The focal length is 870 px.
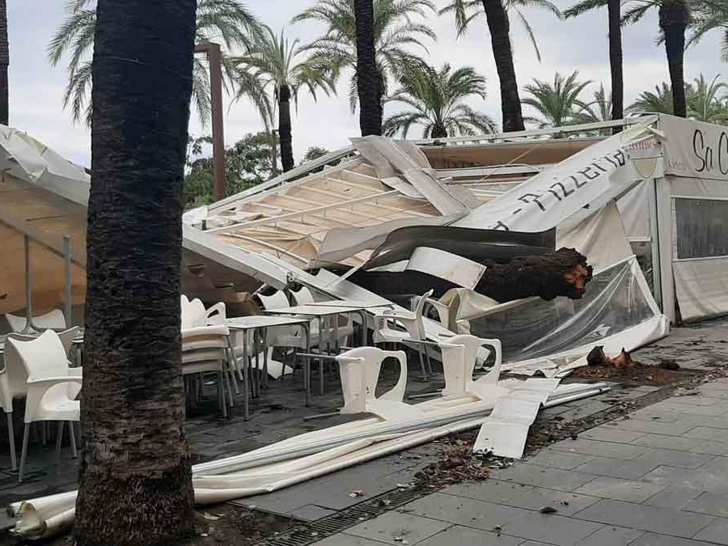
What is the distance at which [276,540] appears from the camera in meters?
4.41

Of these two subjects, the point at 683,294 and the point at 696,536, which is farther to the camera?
the point at 683,294

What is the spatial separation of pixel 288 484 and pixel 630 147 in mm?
9128

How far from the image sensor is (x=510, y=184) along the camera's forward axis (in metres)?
14.3

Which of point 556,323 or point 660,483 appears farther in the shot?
point 556,323

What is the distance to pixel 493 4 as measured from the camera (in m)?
19.6

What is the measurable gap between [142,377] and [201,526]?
88 centimetres

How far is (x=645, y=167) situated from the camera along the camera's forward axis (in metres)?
12.7

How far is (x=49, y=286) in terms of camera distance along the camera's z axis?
934 cm

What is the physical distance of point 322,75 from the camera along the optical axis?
1119 inches

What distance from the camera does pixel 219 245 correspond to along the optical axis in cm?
941

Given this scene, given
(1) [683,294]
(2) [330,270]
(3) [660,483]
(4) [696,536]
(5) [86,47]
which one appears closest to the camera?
(4) [696,536]

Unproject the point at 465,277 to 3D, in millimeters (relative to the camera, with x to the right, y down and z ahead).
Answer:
(1174, 47, 9990)

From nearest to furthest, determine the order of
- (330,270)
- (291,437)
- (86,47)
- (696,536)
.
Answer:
(696,536) < (291,437) < (330,270) < (86,47)

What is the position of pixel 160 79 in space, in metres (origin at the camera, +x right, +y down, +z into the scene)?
(-0.98, -0.93, 4.25)

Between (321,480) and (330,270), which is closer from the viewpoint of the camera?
(321,480)

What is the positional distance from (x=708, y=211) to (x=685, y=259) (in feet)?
4.15

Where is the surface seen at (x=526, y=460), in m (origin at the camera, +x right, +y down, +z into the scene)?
(1.09, 1.26, 5.77)

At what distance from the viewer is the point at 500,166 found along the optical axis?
15166 mm

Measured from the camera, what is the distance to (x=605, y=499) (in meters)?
4.84

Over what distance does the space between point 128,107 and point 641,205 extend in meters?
10.3

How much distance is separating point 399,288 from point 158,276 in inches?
243

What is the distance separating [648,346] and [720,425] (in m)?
4.93
